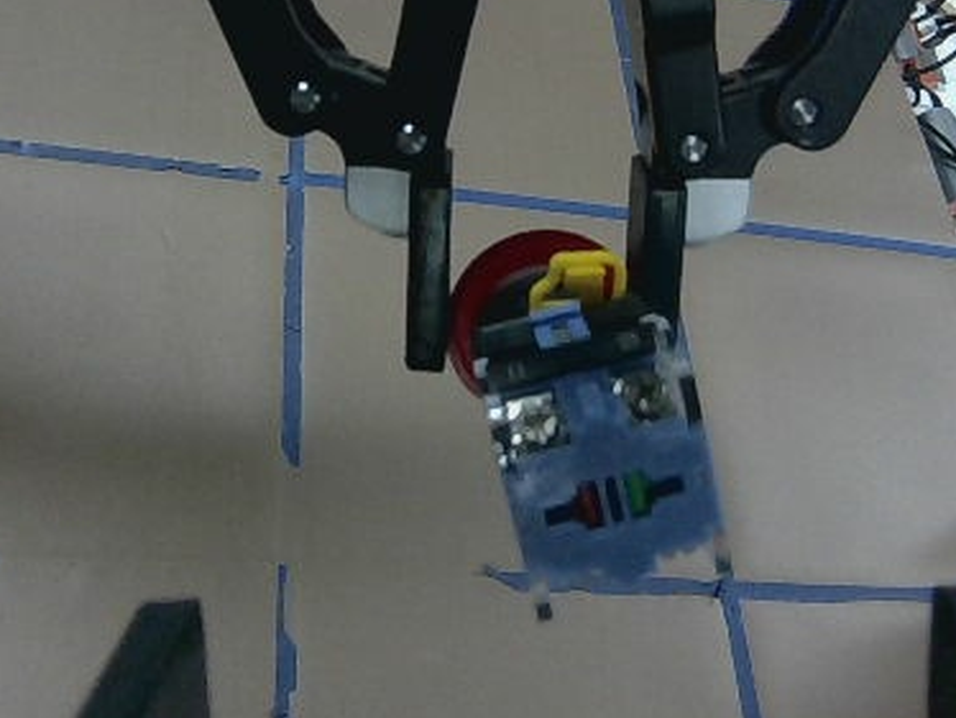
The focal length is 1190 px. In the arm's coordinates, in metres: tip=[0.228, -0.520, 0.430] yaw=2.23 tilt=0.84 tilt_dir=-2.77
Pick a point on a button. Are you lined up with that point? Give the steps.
Button: at (596, 438)
Going straight down, the gripper lands: below the picture
Gap right in the picture ≈ 0.006 m
Gap up in the picture ≈ 0.027 m
Picture right, in the arm's axes = (cos(yaw), sin(yaw)) = (cos(2.23), sin(2.23)) = (-0.612, 0.790)
Picture up, in the arm's axes = (-sin(yaw), cos(yaw)) = (-0.790, -0.612)
Move = gap right × picture right + gap up × picture up = 0.006 × (-0.612, 0.790) + 0.027 × (-0.790, -0.612) = (-0.025, -0.012) m
New position = tip + move = (0.228, -0.520) + (-0.025, -0.012) = (0.203, -0.532) m
Length of the move = √((-0.025)² + (-0.012)²) = 0.028 m
Lined up (within 0.02 m)? 0.028 ≥ 0.02, so no
